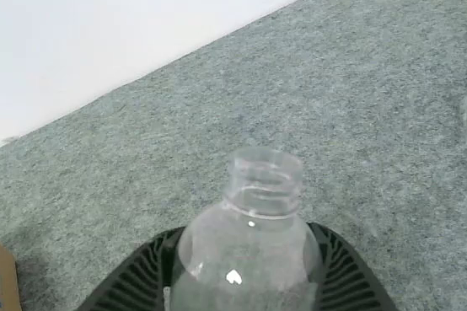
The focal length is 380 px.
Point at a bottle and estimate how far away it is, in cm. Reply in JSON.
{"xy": [248, 261], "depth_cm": 11.2}
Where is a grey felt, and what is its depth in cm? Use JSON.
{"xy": [375, 82], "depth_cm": 29.0}
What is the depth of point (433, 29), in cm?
31.4
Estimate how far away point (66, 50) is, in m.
0.33
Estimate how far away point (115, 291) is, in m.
0.09
